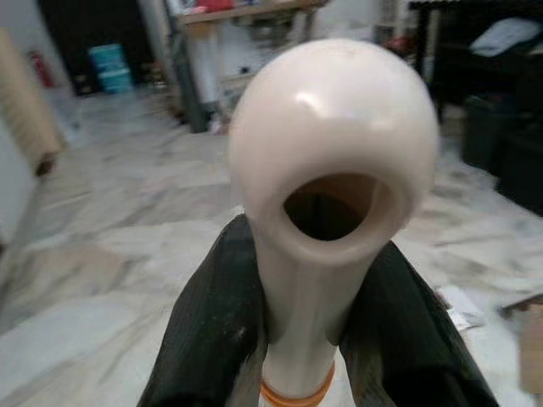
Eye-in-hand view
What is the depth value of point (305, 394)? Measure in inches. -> About 4.0 in.
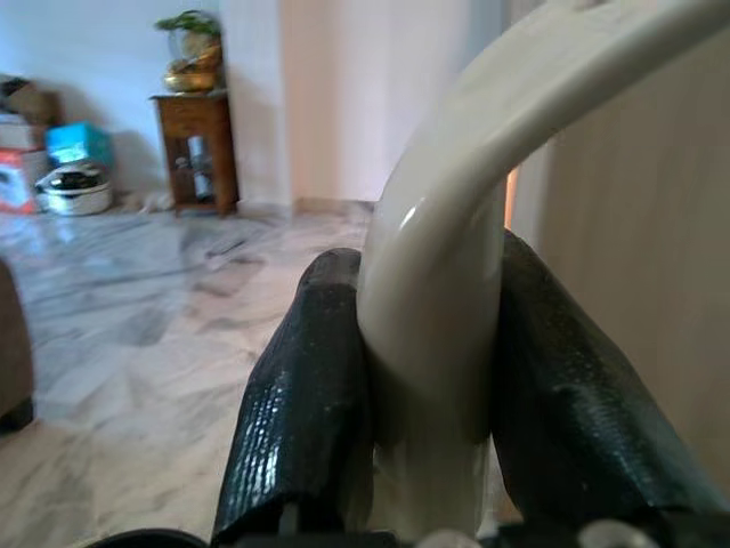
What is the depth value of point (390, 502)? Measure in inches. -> About 3.2 in.
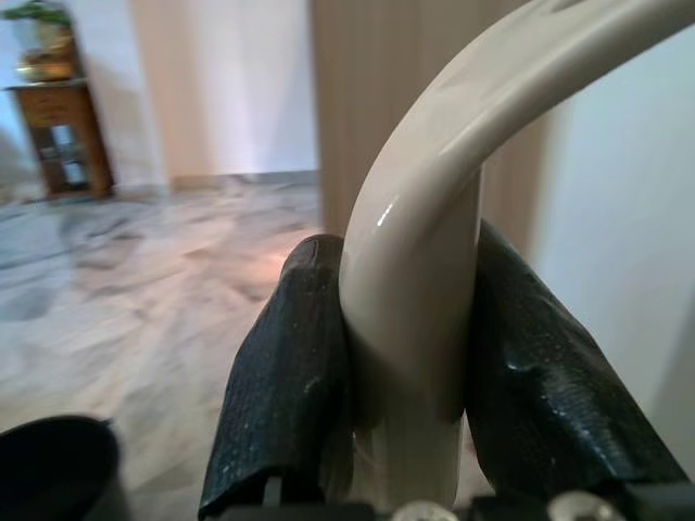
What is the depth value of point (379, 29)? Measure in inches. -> About 30.4 in.
